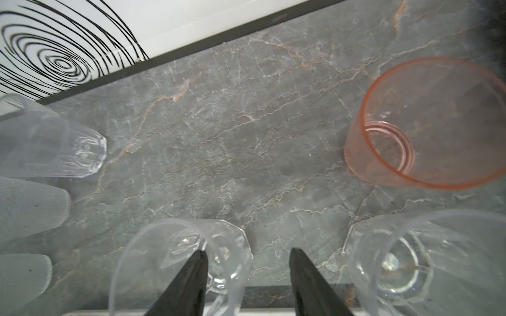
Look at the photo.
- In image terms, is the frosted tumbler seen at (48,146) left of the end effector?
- Yes
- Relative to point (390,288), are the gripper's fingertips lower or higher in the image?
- In the image, the gripper's fingertips appear higher than point (390,288).
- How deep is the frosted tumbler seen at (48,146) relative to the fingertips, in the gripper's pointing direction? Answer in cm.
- That'd be 12.7 centimeters.
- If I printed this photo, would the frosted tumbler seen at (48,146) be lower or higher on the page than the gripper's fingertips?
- The frosted tumbler seen at (48,146) is higher in the photo.
